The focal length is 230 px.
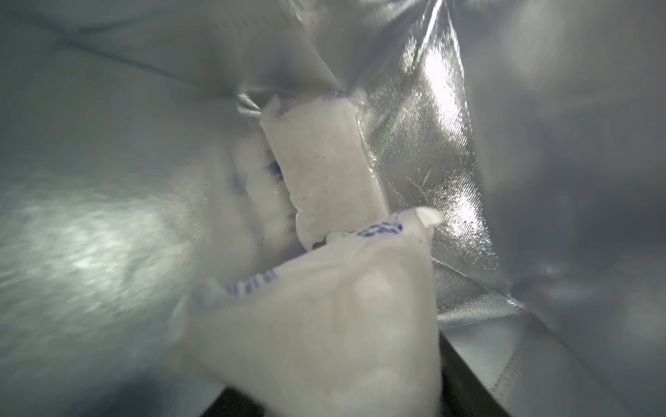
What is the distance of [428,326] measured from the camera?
7.2 centimetres

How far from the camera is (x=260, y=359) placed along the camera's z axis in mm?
63

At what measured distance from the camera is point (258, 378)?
6.1cm

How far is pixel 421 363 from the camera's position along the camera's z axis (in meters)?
0.07

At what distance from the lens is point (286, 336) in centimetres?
6.4

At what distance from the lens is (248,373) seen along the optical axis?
0.203 feet
